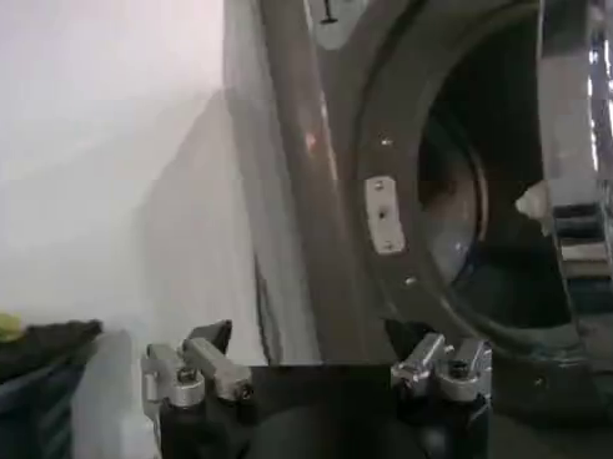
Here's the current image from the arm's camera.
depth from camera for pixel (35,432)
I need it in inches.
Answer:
30
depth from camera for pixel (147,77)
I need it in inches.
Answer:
41
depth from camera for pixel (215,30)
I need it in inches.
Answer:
43
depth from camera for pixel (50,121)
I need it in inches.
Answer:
39
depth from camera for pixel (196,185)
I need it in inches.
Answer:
42
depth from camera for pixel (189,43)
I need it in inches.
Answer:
42
